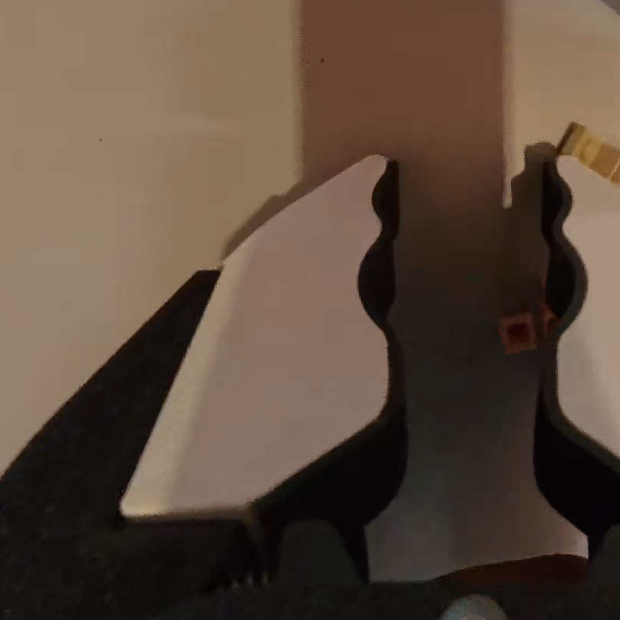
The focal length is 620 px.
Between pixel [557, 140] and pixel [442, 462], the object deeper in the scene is pixel [442, 462].
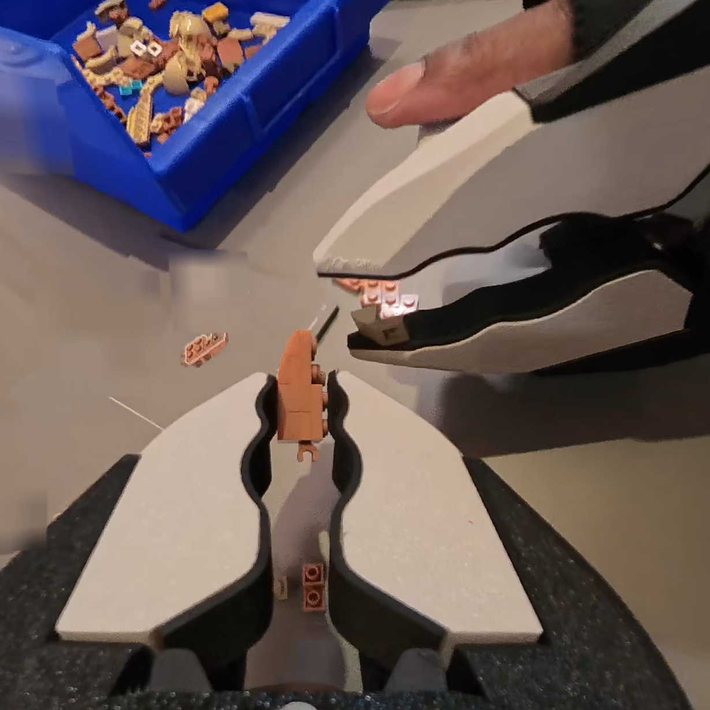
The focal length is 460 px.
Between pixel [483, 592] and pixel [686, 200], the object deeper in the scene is pixel [686, 200].
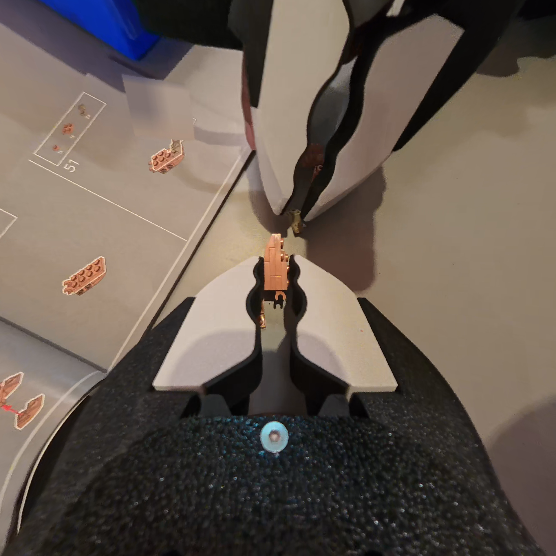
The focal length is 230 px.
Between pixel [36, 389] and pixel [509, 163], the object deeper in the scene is pixel [509, 163].
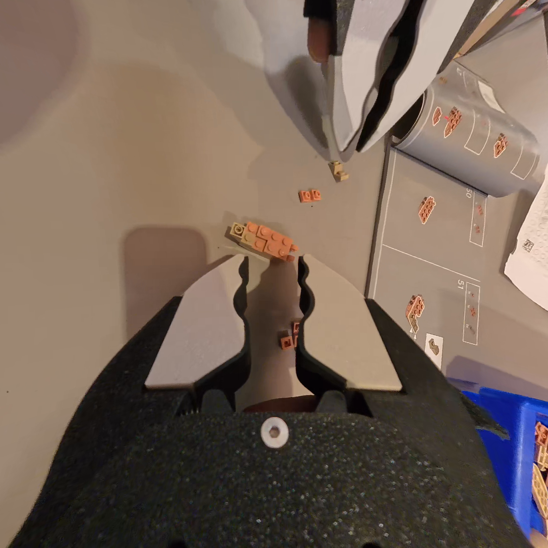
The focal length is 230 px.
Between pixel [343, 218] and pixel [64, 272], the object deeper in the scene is pixel [343, 218].
